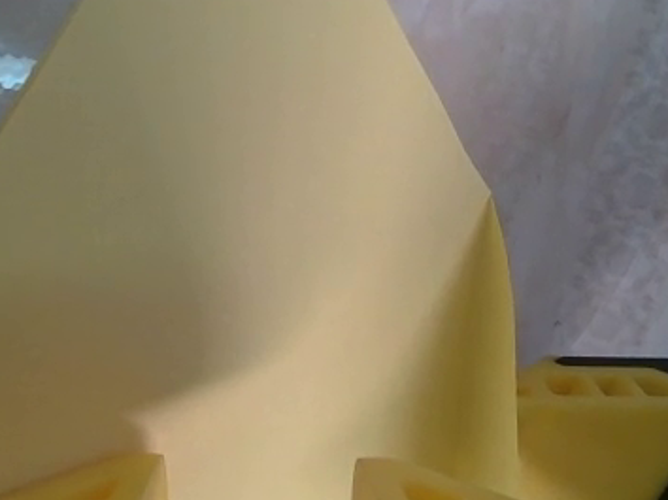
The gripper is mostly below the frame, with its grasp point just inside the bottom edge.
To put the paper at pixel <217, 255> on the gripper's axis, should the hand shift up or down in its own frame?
up
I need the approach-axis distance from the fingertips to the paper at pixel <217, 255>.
14 mm
